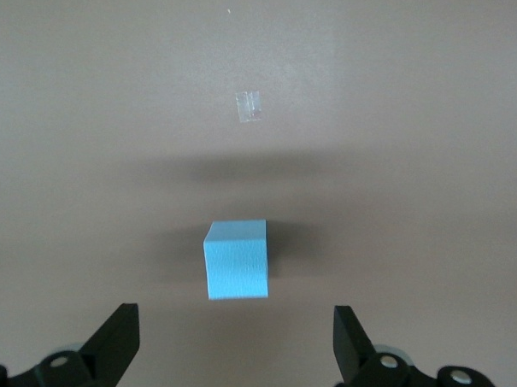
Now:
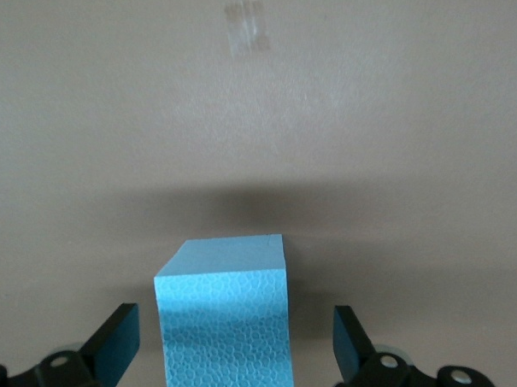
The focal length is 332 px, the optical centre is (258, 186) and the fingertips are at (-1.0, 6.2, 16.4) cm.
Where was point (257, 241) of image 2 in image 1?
[251, 222]
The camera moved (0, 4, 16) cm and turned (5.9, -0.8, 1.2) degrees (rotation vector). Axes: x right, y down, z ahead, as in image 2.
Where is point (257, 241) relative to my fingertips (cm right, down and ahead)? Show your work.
Match in image 1: (251, 222)
Lens distortion: small, but there's too little parallax to triangulate reliably
Depth by eye ≈ 18.0 cm
Right of the camera = (x − centre x) × depth / focal length = (257 − 258) × 18.0 / 332 = -0.1 cm
Down from the camera = (y − centre y) × depth / focal length = (241 − 186) × 18.0 / 332 = 3.0 cm
From the fingertips = (right, down, depth) − fingertips = (-0.1, 3.0, 18.0) − (-1.0, 6.2, 16.4) = (0.9, -3.2, 1.6) cm
Between the fingers? no
